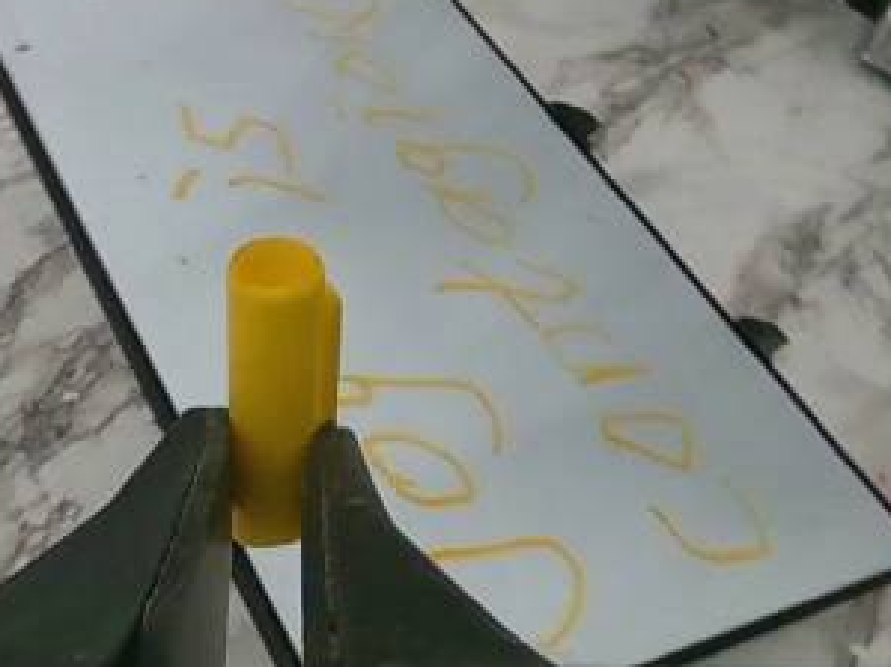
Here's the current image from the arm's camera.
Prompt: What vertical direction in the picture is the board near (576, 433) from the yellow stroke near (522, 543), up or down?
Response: Up

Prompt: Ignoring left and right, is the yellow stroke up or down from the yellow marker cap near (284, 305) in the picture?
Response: Down

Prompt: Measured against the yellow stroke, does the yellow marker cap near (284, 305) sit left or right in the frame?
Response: Left

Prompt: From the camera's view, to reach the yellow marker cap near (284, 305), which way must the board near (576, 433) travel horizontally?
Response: Left

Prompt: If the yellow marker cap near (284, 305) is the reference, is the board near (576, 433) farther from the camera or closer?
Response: Farther

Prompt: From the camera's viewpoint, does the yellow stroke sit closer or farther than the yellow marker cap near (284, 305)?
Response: Farther

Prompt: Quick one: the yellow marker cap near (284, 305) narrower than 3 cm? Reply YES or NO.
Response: YES

